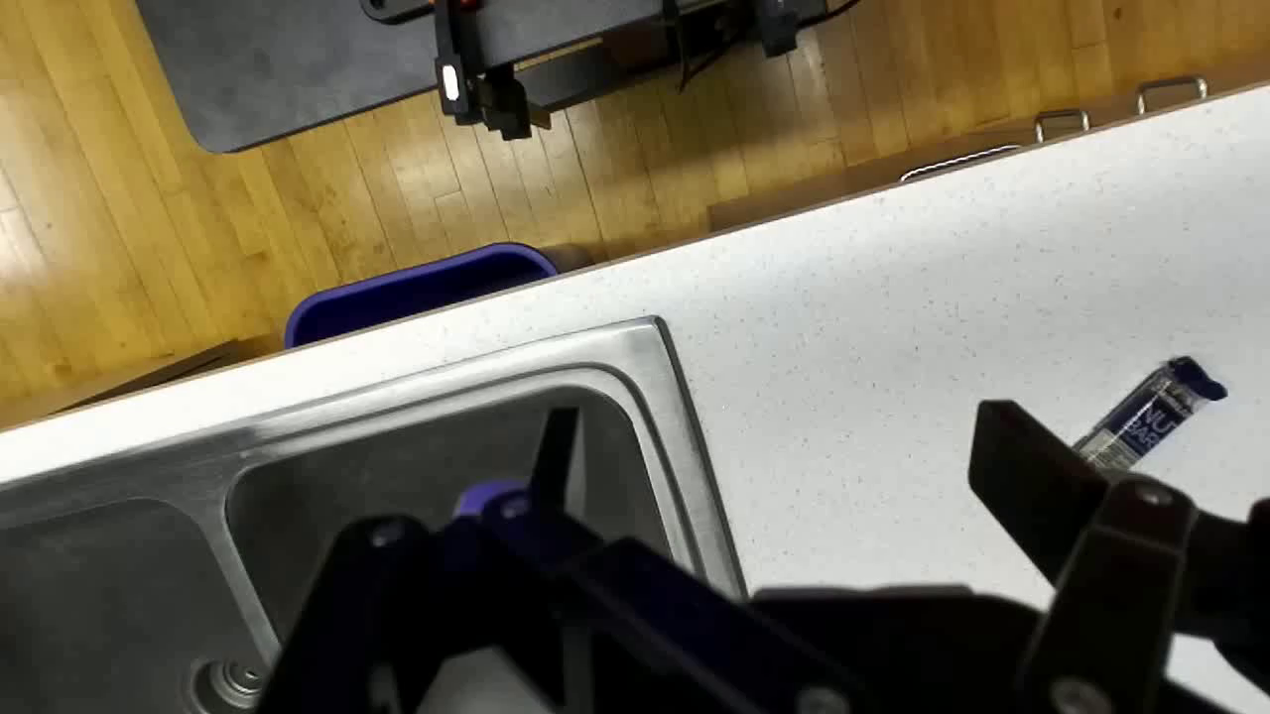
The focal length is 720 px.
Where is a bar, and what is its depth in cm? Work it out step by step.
Pixel: (1151, 416)
Edges: (1130, 393), (1164, 438)
Size in pixels = sqrt((1164 - 1130)^2 + (438 - 393)^2) = 56 px
Actual size ≈ 3.7 cm
Distance from the camera = focal length * actual size / size in pixels = 720 * 3.7 / 56 = 47.6 cm
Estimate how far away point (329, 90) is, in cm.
71.0
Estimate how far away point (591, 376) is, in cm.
54.9
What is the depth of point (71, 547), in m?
0.639
